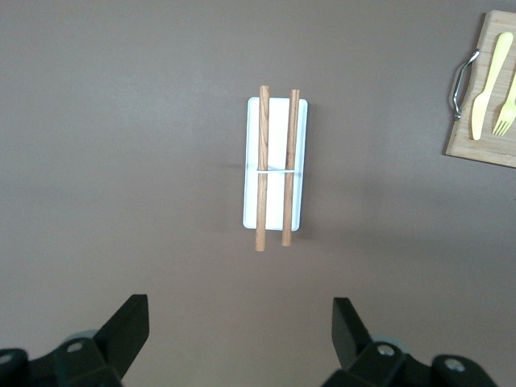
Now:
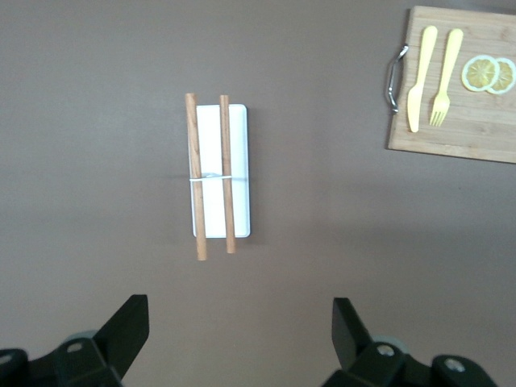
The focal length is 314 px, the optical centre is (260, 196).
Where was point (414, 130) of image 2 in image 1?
[476, 138]
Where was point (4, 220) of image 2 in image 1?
[61, 195]
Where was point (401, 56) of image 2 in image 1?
[471, 61]
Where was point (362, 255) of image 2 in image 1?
[407, 258]
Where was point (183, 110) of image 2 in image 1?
[244, 100]
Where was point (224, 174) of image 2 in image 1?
[287, 168]
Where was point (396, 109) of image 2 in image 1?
[459, 115]
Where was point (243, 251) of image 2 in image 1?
[290, 244]
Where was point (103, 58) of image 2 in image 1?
[170, 43]
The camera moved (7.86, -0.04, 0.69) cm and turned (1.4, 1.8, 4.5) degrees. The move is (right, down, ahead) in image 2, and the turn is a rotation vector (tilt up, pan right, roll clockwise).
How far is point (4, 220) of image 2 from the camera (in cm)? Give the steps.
Same point in image 1: (61, 195)
Lens distortion: small
With the camera's turn undone = (61, 195) rotated by (-1.4, -1.8, -4.5) degrees = (48, 219)
Disparity in x = 48 - 4 = 44 px
Pixels from centre = 48 - 260 = -212 px
Depth = (focal length * move right - pixels from centre * move ahead) / disparity = (314 * 7.86 - (-212) * 0.69) / 44 = (2468.04 - (-146.28)) / 44 = 2614.32 / 44 = 59.4 cm
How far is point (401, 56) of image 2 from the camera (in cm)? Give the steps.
Same point in image 1: (471, 61)
Lens distortion: small
With the camera's turn undone = (471, 61) rotated by (-1.4, -1.8, -4.5) degrees = (444, 57)
Disparity in x = 444 - 401 = 43 px
Pixels from centre = 444 - 260 = 184 px
Depth = (focal length * move right - pixels from centre * move ahead) / disparity = (314 * 7.86 - 184 * 0.69) / 43 = (2468.04 - 126.96) / 43 = 2341.08 / 43 = 54.4 cm
